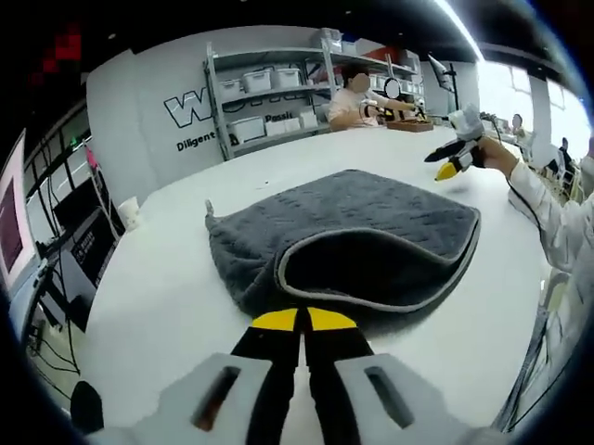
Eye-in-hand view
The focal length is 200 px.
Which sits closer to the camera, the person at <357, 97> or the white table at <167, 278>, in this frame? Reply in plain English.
Of the person at <357, 97> and the white table at <167, 278>, the lower depth value goes to the white table.
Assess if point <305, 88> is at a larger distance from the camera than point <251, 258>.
Yep
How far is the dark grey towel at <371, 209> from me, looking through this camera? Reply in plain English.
The dark grey towel at <371, 209> is at a depth of 29.0 centimeters.
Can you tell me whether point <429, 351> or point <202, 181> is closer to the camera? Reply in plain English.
Of the two, point <429, 351> and point <202, 181>, the one nearest the camera is point <429, 351>.
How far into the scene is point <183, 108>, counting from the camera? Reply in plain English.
From where the picture was taken, point <183, 108> is about 187.2 centimeters away.
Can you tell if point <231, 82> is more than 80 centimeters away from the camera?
Yep
